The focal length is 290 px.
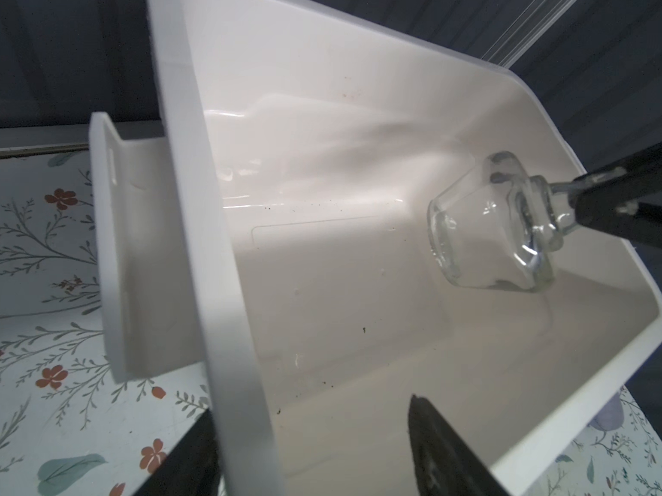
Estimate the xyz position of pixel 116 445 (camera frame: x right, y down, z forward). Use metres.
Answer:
(-0.140, 0.120, 0.180)

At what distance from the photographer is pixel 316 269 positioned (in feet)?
0.98

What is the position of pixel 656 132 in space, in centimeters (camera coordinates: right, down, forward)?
(46.1, -15.3, 43.5)

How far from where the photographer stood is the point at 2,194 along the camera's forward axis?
7.93 inches

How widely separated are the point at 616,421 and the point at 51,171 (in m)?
0.67

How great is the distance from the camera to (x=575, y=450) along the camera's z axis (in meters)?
0.37

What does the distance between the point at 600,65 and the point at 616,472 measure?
536 mm

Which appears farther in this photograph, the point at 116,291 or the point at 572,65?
the point at 572,65

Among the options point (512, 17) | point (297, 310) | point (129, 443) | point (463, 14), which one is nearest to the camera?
point (129, 443)

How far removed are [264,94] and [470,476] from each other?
0.20m

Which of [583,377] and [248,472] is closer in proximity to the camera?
[248,472]

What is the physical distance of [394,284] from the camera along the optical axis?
0.34 m

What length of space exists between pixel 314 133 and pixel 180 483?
0.22 meters

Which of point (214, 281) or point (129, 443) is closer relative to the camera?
point (214, 281)

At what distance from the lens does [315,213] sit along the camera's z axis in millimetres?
324

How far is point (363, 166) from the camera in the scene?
30.4cm

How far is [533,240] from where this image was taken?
156mm

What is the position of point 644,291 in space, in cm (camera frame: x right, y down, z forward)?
(23.8, 3.1, 23.2)

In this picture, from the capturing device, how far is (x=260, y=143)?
223 millimetres

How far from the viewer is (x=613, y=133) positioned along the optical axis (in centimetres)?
46.8

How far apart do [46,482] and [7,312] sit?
0.334 feet

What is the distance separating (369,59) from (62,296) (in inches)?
10.45

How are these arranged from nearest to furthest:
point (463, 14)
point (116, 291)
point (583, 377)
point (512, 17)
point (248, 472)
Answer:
point (248, 472) → point (116, 291) → point (583, 377) → point (463, 14) → point (512, 17)
